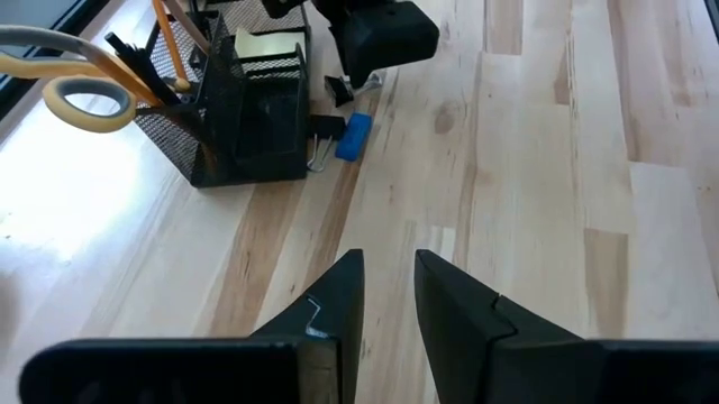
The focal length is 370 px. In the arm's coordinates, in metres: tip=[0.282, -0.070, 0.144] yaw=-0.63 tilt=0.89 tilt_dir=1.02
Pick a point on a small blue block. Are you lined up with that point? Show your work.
Small blue block: at (351, 145)
Where the gripper would land if lowered vertically: (399, 354)
Gap right in the picture ≈ -0.035 m
Gap up in the picture ≈ 0.176 m
Picture right, in the arm's axes = (cos(yaw), sin(yaw)) = (cos(-0.63), sin(-0.63)) = (0.808, -0.589)
Picture up, in the arm's axes = (-sin(yaw), cos(yaw)) = (0.589, 0.808)
Move = gap right × picture right + gap up × picture up = -0.035 × (0.808, -0.589) + 0.176 × (0.589, 0.808) = (0.075, 0.163) m
New position = tip + move = (0.282, -0.070) + (0.075, 0.163) = (0.357, 0.093) m
Distance to move = √(0.075² + 0.163²) = 0.179 m
Lined up (within 0.02 m)? 0.179 ≥ 0.02, so no
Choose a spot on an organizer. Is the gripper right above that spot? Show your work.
Organizer: at (245, 116)
Where the gripper would land if lowered vertically: (399, 354)
Gap right in the picture ≈ -0.131 m
Gap up in the picture ≈ 0.199 m
Picture right, in the arm's axes = (cos(yaw), sin(yaw)) = (cos(-0.63), sin(-0.63)) = (0.808, -0.589)
Picture up, in the arm's axes = (-sin(yaw), cos(yaw)) = (0.589, 0.808)
Move = gap right × picture right + gap up × picture up = -0.131 × (0.808, -0.589) + 0.199 × (0.589, 0.808) = (0.011, 0.238) m
New position = tip + move = (0.282, -0.070) + (0.011, 0.238) = (0.293, 0.168) m
Distance to move = √(0.011² + 0.238²) = 0.238 m
Lined up (within 0.02 m)? 0.238 ≥ 0.02, so no
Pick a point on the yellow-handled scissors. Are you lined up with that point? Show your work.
Yellow-handled scissors: at (98, 76)
Where the gripper would land if lowered vertically: (399, 354)
Gap right in the picture ≈ -0.168 m
Gap up in the picture ≈ 0.132 m
Picture right, in the arm's axes = (cos(yaw), sin(yaw)) = (cos(-0.63), sin(-0.63)) = (0.808, -0.589)
Picture up, in the arm's axes = (-sin(yaw), cos(yaw)) = (0.589, 0.808)
Move = gap right × picture right + gap up × picture up = -0.168 × (0.808, -0.589) + 0.132 × (0.589, 0.808) = (-0.058, 0.206) m
New position = tip + move = (0.282, -0.070) + (-0.058, 0.206) = (0.224, 0.136) m
Distance to move = √((-0.058)² + 0.206²) = 0.214 m
Lined up (within 0.02 m)? 0.214 ≥ 0.02, so no
